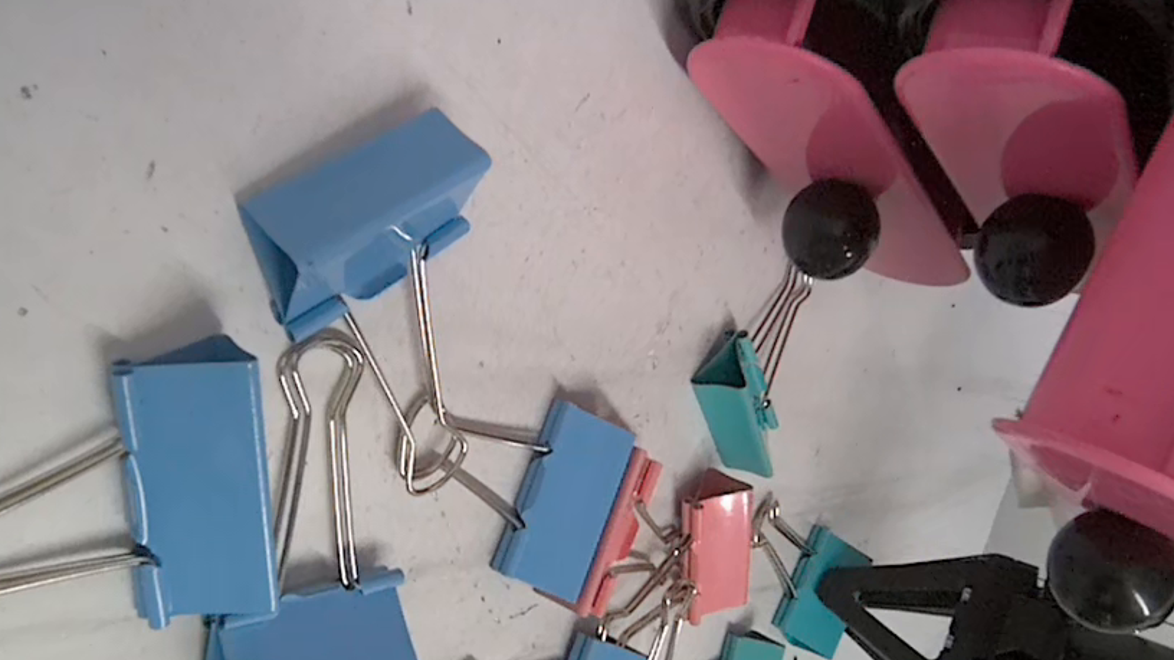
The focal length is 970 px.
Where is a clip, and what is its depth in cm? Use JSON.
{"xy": [337, 225], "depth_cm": 19.4}
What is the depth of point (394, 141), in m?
0.20
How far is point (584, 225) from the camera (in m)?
0.28
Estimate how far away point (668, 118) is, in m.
0.29
